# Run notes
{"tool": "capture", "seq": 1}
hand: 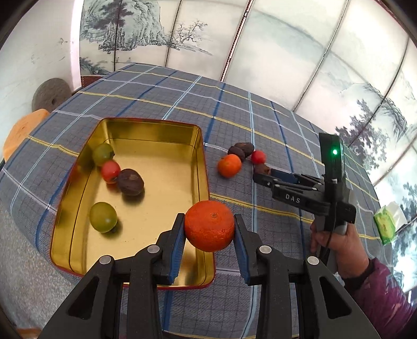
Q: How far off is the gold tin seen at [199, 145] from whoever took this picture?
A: Approx. 24.8 centimetres.
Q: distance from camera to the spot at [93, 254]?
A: Approx. 14.1 centimetres.
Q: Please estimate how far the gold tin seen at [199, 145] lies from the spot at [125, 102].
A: Approx. 25.6 centimetres.
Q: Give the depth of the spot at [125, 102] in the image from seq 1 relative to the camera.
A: Approx. 34.7 centimetres.
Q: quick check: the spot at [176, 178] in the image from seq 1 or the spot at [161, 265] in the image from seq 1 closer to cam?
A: The spot at [161, 265] in the image from seq 1.
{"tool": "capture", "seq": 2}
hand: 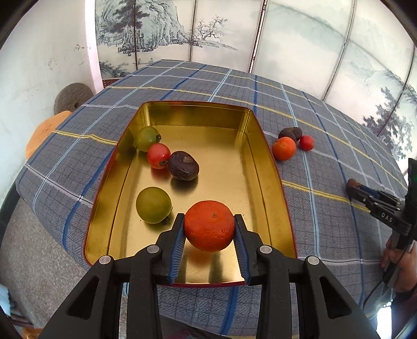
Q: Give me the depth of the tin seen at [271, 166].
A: Approx. 17.4 centimetres.
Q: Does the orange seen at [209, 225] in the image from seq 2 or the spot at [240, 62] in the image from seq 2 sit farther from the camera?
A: The spot at [240, 62] in the image from seq 2.
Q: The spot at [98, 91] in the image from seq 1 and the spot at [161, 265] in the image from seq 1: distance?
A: Approx. 51.6 centimetres.
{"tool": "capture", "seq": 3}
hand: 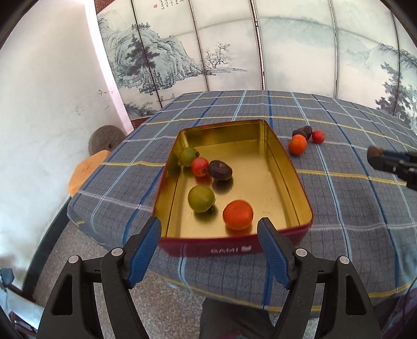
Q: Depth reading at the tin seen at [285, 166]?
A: Approx. 22.4 centimetres.
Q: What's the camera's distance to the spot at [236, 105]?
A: Approx. 52.2 centimetres.
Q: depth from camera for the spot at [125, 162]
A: Approx. 37.0 centimetres.
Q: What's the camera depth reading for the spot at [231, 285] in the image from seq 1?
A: Approx. 16.2 centimetres.
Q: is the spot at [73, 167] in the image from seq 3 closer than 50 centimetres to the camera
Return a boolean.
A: False
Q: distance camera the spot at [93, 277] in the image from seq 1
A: Approx. 4.6 centimetres.
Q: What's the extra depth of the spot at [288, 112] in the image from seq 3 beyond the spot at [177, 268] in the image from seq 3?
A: Approx. 26.2 centimetres.
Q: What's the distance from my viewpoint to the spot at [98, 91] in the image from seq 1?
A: Approx. 36.6 centimetres.
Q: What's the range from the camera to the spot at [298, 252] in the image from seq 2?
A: Approx. 15.1 centimetres.
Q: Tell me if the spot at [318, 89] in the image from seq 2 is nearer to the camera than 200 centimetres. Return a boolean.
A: True
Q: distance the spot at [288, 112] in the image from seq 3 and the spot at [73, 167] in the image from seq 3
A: Approx. 166.6 centimetres.
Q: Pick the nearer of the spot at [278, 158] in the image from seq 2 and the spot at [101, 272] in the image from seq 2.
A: The spot at [101, 272] in the image from seq 2.
